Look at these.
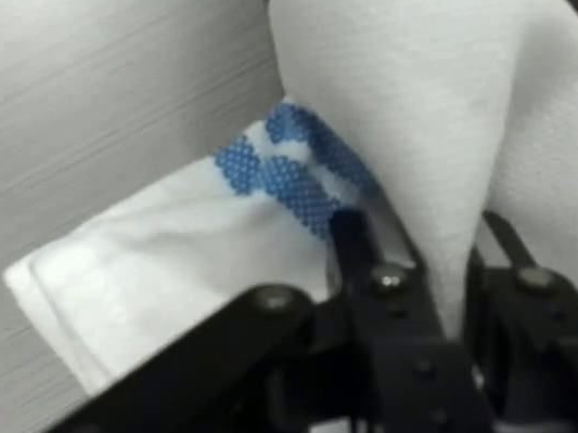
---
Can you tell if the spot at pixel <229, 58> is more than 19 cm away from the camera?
Yes
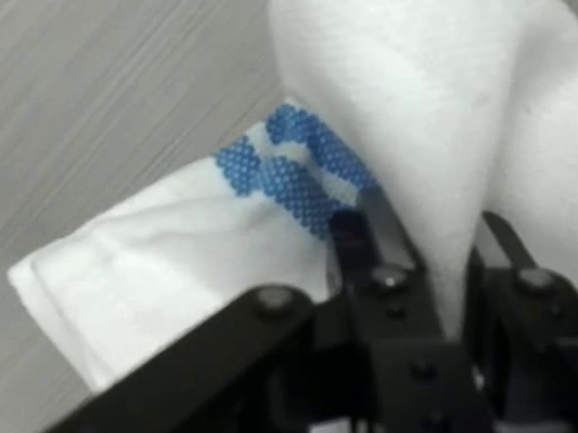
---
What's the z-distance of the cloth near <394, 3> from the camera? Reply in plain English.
Close to 14.7 cm.
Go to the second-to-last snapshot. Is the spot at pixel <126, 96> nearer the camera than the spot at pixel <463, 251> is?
No
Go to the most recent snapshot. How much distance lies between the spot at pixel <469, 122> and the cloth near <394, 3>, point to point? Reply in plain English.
~2.6 cm
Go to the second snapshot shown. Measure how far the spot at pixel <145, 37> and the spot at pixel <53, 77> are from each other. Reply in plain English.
3.4 cm
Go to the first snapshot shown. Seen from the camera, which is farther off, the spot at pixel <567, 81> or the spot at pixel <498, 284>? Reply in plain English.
Looks like the spot at pixel <567, 81>.
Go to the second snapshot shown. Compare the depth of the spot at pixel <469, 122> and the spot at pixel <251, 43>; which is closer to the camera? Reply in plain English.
the spot at pixel <469, 122>
